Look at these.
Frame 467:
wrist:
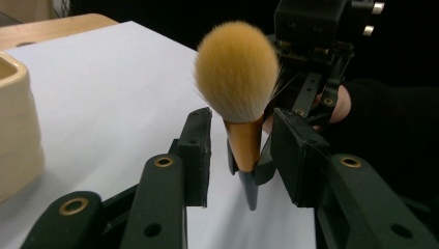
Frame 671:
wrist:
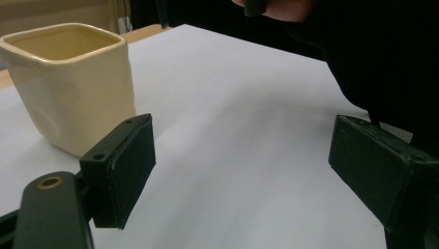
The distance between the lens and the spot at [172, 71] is forty-two centimetres.
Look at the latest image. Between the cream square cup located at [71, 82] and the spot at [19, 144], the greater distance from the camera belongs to the spot at [19, 144].
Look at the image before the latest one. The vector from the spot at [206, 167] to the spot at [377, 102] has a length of twenty-five centimetres.
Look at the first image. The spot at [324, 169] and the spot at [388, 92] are twenty-five centimetres apart.
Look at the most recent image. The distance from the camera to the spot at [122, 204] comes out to seven centimetres.
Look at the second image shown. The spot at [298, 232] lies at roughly twenty-one centimetres from the camera.
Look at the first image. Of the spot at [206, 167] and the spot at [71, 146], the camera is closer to the spot at [206, 167].
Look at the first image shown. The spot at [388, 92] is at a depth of twenty-five centimetres.
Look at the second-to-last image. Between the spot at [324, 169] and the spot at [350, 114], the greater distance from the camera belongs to the spot at [350, 114].
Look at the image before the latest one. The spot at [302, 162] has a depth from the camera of eight centimetres.
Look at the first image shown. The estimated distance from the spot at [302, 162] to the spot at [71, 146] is twenty-six centimetres.
